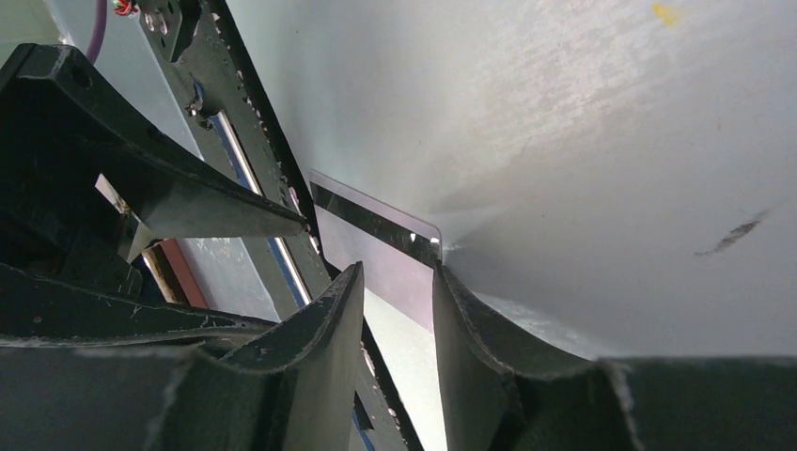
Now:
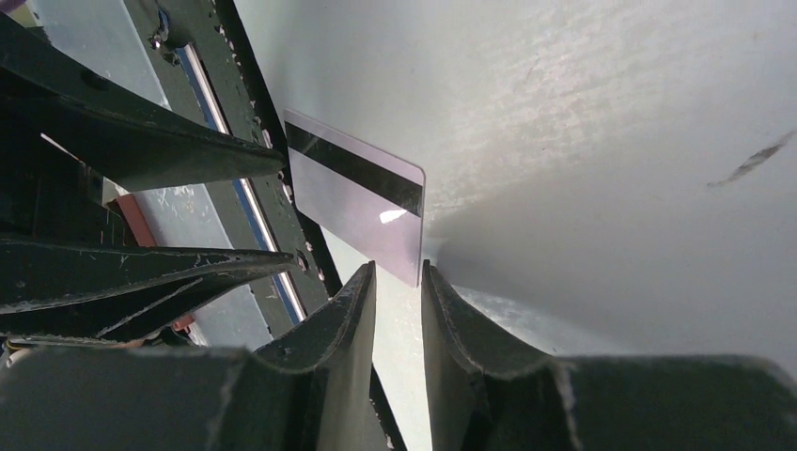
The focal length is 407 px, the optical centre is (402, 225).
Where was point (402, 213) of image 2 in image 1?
[422, 267]
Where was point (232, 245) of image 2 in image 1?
[267, 289]
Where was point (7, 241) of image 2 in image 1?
moved
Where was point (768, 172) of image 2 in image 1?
[748, 244]
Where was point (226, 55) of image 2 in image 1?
[254, 122]
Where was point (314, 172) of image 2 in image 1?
[339, 227]
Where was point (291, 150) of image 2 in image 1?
[317, 207]
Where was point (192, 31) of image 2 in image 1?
[223, 100]
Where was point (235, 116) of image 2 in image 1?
[264, 174]
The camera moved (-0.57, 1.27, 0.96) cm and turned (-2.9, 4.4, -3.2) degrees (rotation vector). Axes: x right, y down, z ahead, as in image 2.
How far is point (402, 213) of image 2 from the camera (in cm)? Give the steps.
In image 1: (422, 267)
Lens distortion: small
With the camera's turn undone = (422, 267) rotated by (2.9, -4.4, 3.2) degrees = (389, 246)
Parallax in y = 246 − 213 = 33 px
Pixels from centre = 246 − 225 = 21 px
Depth = (focal length × move down − pixels from centre × move ahead) ÷ parallax = (407 × 1.27 − 21 × 0.96) ÷ 33 = (516.89 − 20.16) ÷ 33 = 496.73 ÷ 33 = 15.1 cm
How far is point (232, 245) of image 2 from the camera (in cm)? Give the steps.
In image 1: (267, 289)
Lens distortion: small
With the camera's turn undone = (267, 289) rotated by (2.9, -4.4, 3.2) degrees = (229, 261)
Parallax in y = 261 − 245 = 16 px
Pixels from centre = 261 − 225 = 36 px
Depth = (focal length × move down − pixels from centre × move ahead) ÷ parallax = (407 × 1.27 − 36 × 0.96) ÷ 16 = (516.89 − 34.56) ÷ 16 = 482.33 ÷ 16 = 30.1 cm
